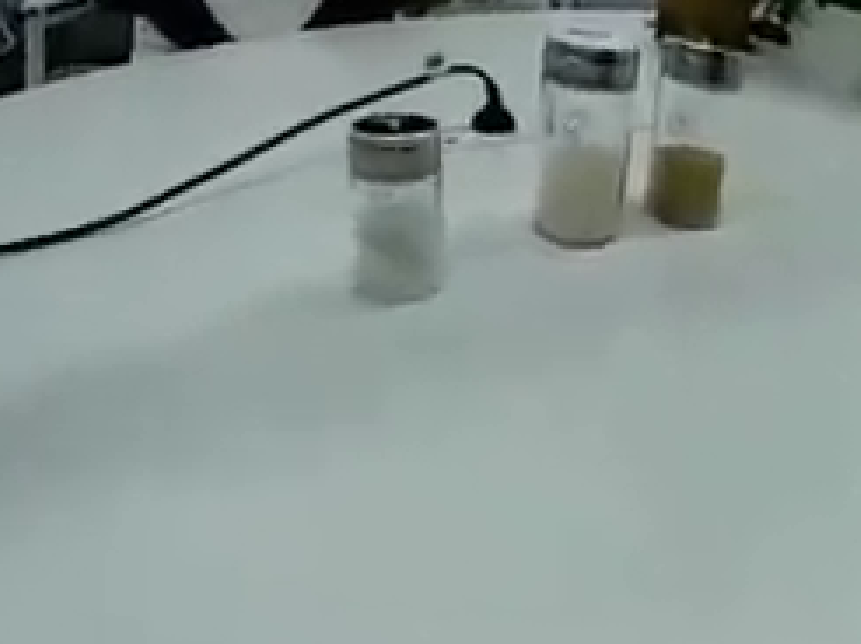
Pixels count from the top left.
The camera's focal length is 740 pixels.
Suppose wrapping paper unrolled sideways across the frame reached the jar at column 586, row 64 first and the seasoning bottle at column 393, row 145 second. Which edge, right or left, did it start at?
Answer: Right
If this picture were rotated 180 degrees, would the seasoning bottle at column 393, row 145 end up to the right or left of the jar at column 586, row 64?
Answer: Right
